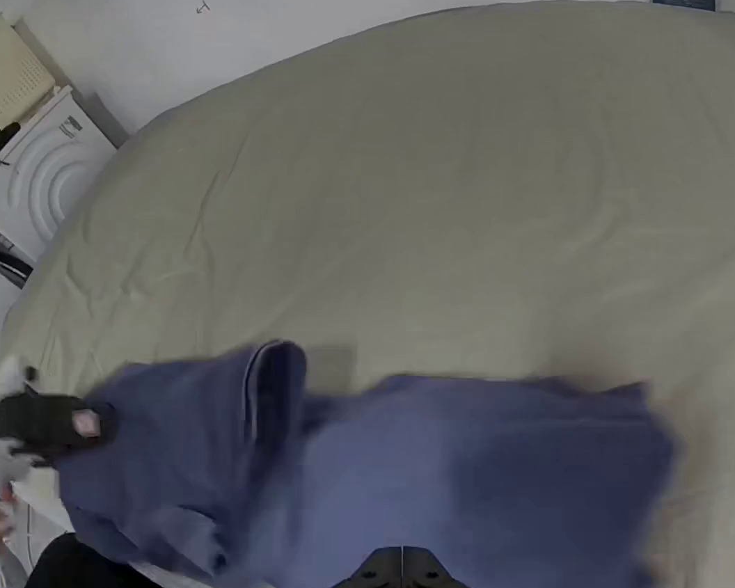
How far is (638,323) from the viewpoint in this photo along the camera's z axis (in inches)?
8.53

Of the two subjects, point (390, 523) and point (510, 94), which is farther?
point (510, 94)

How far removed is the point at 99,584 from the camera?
0.905ft

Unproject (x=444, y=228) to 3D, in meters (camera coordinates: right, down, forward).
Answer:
(0.064, -0.057, 0.330)

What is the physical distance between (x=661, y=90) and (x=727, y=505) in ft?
1.50

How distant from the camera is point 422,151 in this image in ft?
1.36

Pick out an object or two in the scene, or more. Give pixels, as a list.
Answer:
- blue shirt [390, 465]

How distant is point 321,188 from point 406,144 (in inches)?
4.20

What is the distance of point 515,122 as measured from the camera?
0.39 metres

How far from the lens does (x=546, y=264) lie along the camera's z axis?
27.2 cm

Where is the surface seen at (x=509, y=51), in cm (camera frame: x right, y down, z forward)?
(20.6, -39.4, 53.3)

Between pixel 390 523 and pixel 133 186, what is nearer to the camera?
pixel 390 523

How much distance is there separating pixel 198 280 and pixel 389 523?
1.144 feet

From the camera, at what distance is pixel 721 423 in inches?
6.21

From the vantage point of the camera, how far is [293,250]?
0.39m

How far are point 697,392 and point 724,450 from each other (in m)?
0.04

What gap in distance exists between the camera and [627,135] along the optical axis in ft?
1.06

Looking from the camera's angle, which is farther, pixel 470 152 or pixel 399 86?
pixel 399 86
